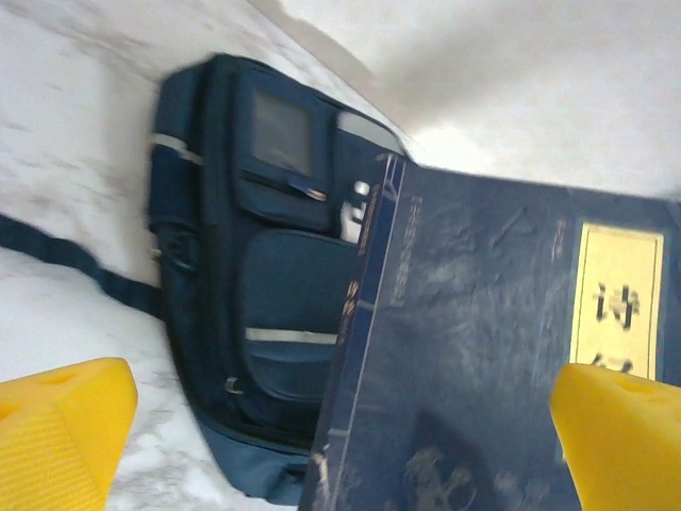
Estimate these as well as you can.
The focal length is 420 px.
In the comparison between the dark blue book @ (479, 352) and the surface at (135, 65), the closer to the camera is the dark blue book @ (479, 352).
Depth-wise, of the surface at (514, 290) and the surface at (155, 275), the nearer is the surface at (514, 290).
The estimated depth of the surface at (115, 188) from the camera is 36.4 cm.
